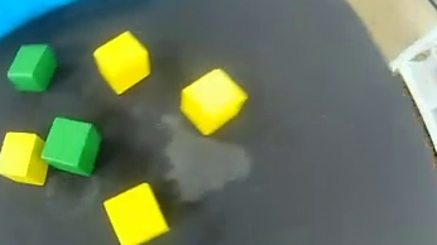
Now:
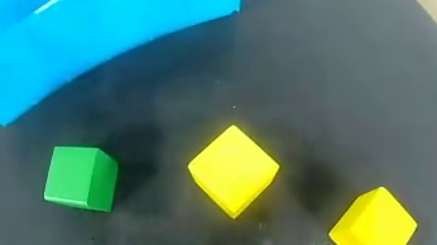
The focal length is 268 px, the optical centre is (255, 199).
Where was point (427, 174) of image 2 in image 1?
[280, 83]
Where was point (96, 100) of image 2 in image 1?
[53, 27]
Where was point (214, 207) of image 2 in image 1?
[107, 87]
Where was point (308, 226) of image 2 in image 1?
[168, 102]
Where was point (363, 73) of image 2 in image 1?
[241, 16]
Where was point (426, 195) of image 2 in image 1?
[276, 96]
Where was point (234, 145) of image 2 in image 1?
[124, 42]
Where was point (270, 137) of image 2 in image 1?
[156, 48]
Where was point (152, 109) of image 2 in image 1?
[87, 32]
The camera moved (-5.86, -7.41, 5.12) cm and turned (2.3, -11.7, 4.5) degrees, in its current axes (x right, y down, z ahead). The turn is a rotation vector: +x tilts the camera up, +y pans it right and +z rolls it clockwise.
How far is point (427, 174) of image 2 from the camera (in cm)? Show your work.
Same point in image 1: (280, 83)
Lens distortion: too large to triangulate
Estimated depth ~ 15.0 cm
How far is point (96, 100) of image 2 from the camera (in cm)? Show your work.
Same point in image 1: (53, 27)
Lens distortion: too large to triangulate
Estimated depth ~ 14.9 cm
